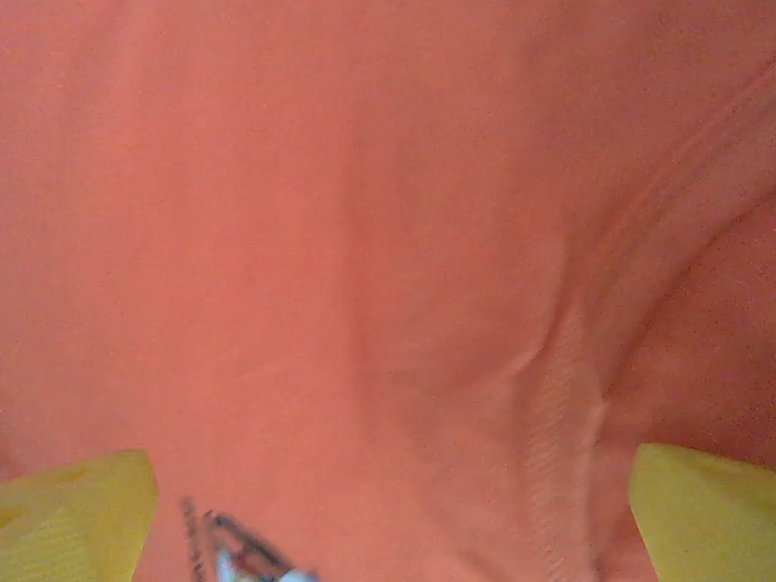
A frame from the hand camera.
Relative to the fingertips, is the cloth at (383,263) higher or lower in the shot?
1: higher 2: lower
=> 1
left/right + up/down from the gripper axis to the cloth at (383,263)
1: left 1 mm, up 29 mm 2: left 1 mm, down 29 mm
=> 1
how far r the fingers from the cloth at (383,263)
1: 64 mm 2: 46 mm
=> 2
